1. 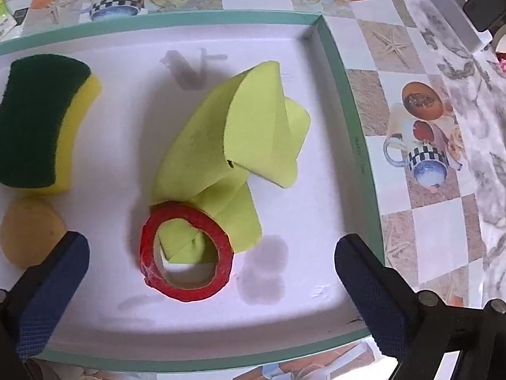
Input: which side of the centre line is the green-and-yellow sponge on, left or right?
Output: left
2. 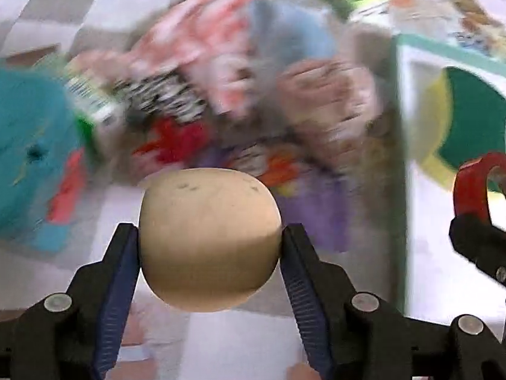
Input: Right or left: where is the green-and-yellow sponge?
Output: right
